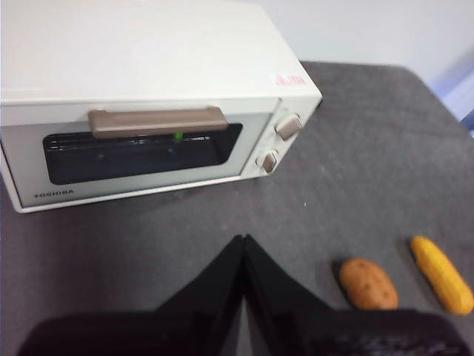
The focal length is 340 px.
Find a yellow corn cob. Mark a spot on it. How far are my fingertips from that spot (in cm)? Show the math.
Where the fingertips would meet: pixel (245, 259), depth ≈ 12.3 cm
Yellow corn cob: pixel (453, 292), depth ≈ 52.5 cm
Ahead = object depth - fingertip depth = 52.5 - 12.3 = 40.2 cm
Right of the fingertips ≈ 32.7 cm
Down from the fingertips ≈ 14.8 cm
Total distance = sqrt(ahead^2 + right^2 + down^2) = sqrt(40.2^2 + 32.7^2 + 14.8^2) = 53.9 cm
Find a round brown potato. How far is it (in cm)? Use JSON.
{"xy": [366, 282], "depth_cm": 46.8}
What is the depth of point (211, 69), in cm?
38.8
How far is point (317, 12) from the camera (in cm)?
78.5
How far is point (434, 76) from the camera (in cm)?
119.0
